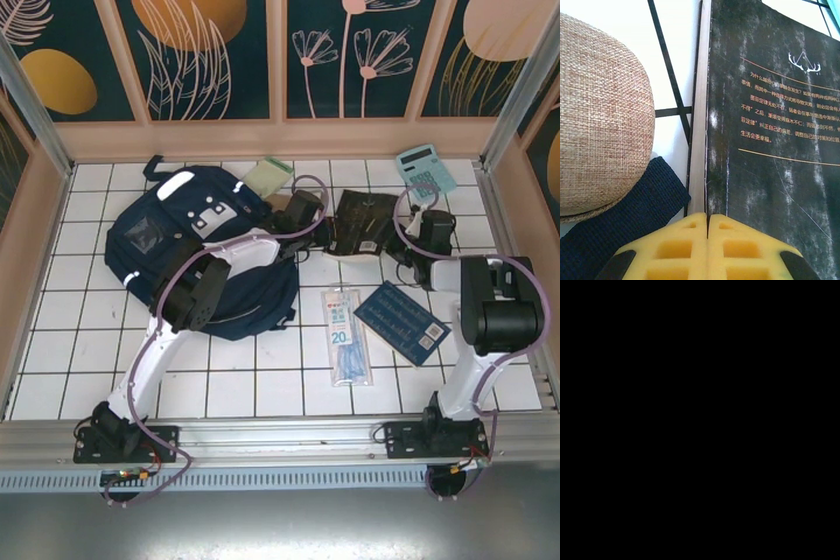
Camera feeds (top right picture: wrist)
Guess how far the spot at [609, 255] is from the lens. Round it. Tell me briefly.
8 cm.
How far is the navy knitted strap at [607, 234] from where the picture was taken? Round it. Tell me briefly.
About 8 cm.
If I drew a straight line from the tan woven oval pouch at [578, 117] to the spot at [609, 255], how long would it be? Round it. Tell me briefly.
~5 cm
Is the spot at [755, 161] or is the spot at [600, 167] the farther one from the camera? Tell me briefly.
That would be the spot at [755, 161].
Is the tan woven oval pouch at [578, 117] further back in the scene than the spot at [694, 56]?
no
Tell me the distance between the camera and the spot at [765, 33]. Round it. Tell me briefly.
Looks like 15 cm.
What's the depth of the spot at [812, 50] in this frame? Round it. Tell me briefly.
It's 17 cm away.
